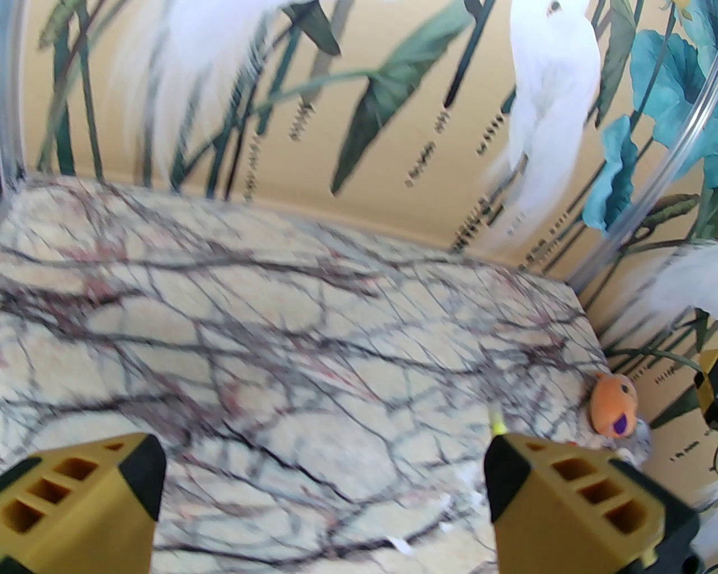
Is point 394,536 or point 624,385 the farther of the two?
point 624,385

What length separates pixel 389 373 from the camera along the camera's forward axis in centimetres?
41.5

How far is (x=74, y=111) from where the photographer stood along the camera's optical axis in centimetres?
38.1

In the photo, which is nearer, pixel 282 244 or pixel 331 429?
pixel 331 429

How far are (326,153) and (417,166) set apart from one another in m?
0.139

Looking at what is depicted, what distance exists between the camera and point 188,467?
27.0 cm

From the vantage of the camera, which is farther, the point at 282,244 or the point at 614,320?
the point at 614,320

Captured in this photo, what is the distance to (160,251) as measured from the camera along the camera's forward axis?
407mm

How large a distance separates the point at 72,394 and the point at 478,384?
0.471 meters

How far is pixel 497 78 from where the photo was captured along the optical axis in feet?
1.393

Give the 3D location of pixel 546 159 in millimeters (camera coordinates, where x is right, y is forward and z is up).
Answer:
(378, 534, 199)

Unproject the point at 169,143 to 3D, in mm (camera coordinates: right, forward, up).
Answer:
(-213, 452, 179)

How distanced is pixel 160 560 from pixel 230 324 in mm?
254

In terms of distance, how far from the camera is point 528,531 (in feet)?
0.203

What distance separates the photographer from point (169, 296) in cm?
37.4

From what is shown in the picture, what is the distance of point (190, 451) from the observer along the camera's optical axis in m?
0.280

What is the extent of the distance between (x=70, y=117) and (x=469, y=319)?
2.139 ft

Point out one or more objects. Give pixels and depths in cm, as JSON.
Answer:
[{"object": "orange plush toy", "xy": [615, 401], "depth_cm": 42.9}]
